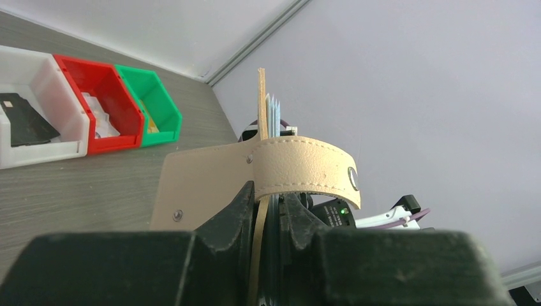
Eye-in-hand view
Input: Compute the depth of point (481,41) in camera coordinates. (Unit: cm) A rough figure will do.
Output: 73 cm
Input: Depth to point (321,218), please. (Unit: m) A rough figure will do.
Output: 0.34 m
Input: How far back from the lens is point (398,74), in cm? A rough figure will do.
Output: 82 cm
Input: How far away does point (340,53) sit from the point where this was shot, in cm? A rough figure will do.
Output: 89 cm
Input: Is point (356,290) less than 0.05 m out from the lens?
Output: Yes
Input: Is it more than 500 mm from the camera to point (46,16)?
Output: Yes
